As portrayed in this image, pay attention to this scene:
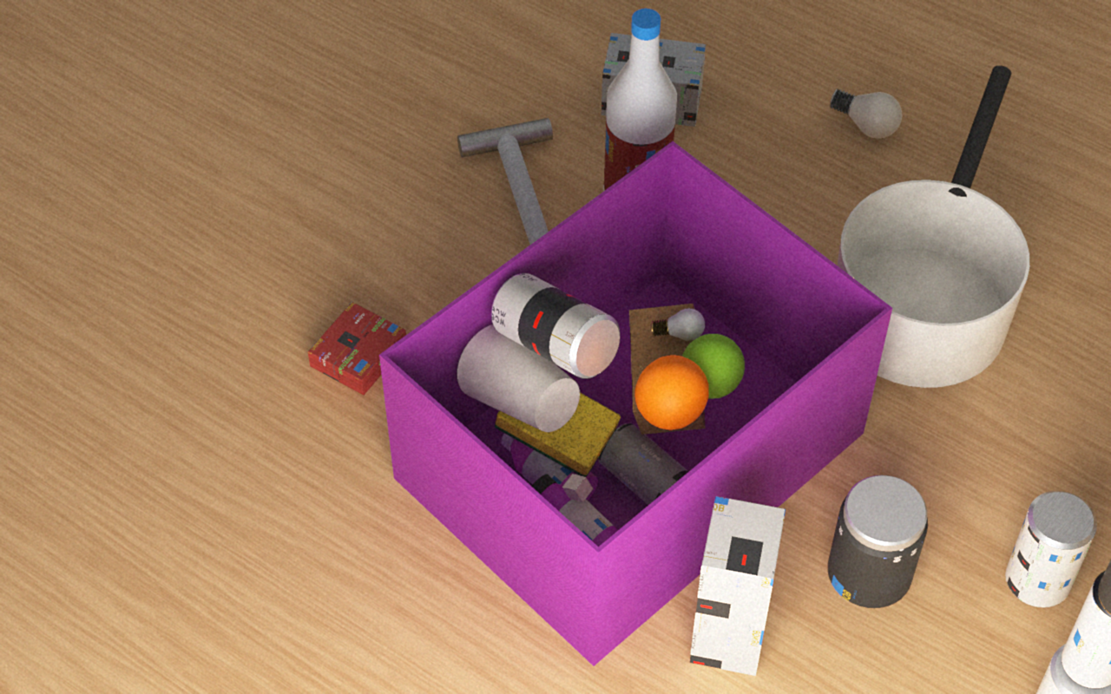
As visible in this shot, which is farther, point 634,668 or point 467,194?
point 467,194

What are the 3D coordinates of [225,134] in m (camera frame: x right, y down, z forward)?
(-0.393, -0.253, 2.341)

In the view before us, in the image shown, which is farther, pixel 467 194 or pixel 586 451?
pixel 467 194

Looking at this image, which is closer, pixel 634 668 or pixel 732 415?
pixel 634 668

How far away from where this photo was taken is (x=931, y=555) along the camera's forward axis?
200.3cm

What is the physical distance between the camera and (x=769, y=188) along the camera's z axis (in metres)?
2.294

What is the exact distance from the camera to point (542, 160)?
2318mm

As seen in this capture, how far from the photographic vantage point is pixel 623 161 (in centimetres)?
216.3

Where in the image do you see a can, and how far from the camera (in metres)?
(555, 325), 1.879 metres

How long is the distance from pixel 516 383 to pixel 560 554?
194 millimetres

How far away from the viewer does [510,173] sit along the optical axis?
227.8cm

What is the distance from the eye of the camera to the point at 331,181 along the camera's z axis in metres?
2.298

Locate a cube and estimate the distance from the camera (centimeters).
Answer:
[577,487], 193.1 centimeters

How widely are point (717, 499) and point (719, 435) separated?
27.2 cm

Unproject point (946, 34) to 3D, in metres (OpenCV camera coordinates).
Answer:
(0.486, -0.389, 2.445)

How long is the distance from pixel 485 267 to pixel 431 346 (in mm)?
307

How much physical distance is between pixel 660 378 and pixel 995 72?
61.6cm

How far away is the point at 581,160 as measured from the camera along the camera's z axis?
7.610 feet

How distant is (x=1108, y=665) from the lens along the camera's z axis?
1740 mm
